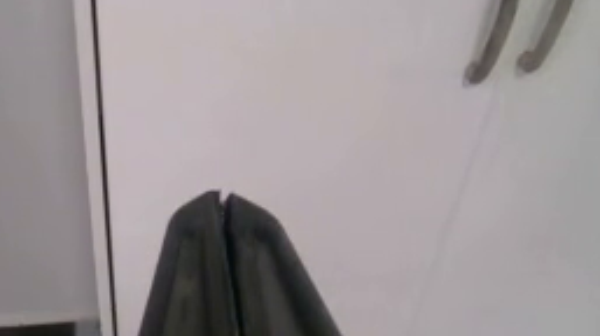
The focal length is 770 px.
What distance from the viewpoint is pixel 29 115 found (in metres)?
0.859

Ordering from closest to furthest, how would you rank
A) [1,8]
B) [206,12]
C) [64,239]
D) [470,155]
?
1. [206,12]
2. [470,155]
3. [1,8]
4. [64,239]

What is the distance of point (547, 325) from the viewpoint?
80.7 cm

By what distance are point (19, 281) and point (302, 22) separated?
698 mm

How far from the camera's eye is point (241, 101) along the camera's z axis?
0.537 meters

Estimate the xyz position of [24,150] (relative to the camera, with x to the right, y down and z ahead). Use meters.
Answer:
(-0.332, -0.023, 0.887)

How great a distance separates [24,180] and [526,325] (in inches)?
23.39

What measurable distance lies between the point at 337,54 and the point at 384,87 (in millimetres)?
48

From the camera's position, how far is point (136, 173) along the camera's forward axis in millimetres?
556

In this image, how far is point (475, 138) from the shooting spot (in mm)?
612

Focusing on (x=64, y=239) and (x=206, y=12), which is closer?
(x=206, y=12)

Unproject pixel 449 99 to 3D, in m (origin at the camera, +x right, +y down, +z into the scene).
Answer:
(0.102, -0.047, 0.579)

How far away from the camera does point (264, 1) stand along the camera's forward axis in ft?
1.610

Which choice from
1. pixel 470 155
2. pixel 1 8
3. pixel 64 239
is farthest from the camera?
pixel 64 239

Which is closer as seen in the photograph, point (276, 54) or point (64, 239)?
point (276, 54)

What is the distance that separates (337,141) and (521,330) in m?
0.348

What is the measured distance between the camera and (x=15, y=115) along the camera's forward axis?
855mm

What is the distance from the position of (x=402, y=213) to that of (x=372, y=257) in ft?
0.176

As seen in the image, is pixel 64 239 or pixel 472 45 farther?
pixel 64 239

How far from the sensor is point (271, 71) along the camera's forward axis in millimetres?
527

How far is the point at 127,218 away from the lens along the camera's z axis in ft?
1.908

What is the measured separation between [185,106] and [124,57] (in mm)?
58

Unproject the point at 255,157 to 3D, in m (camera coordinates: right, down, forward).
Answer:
(-0.035, -0.007, 0.573)
